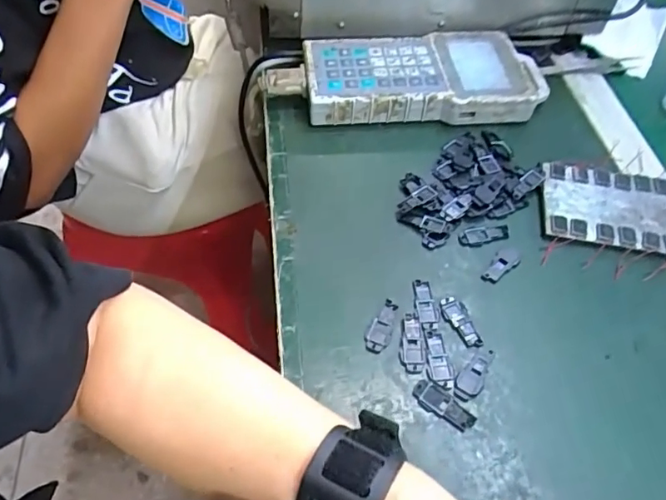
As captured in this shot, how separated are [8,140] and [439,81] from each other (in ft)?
1.307

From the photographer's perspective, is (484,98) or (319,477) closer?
(319,477)

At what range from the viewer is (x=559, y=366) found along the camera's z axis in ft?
1.179

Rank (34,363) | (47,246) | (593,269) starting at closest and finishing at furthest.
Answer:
(34,363) → (47,246) → (593,269)

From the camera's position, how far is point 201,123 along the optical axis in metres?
0.640

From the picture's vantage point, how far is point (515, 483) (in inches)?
12.40

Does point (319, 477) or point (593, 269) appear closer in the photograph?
point (319, 477)

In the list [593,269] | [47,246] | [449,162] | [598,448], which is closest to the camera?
[47,246]

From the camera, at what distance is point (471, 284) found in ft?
1.295

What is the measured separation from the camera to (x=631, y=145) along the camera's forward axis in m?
0.467

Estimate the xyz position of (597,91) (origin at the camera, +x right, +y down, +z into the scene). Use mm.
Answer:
(261, -156, 539)

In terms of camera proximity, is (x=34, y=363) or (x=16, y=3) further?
(x=16, y=3)

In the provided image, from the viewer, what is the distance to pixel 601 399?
34.8 cm

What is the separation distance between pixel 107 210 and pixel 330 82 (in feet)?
1.217

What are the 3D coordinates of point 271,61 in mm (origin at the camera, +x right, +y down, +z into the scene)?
(-59, -182, 525)

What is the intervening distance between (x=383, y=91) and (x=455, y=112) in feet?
0.221

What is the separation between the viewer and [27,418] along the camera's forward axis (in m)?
0.238

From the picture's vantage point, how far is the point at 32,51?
49.3 centimetres

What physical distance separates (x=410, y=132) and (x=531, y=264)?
16.0 centimetres

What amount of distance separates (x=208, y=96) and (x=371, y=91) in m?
0.271

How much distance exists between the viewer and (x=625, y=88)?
0.565m

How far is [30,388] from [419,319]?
237mm

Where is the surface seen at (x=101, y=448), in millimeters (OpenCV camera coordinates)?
(-418, 359, 990)
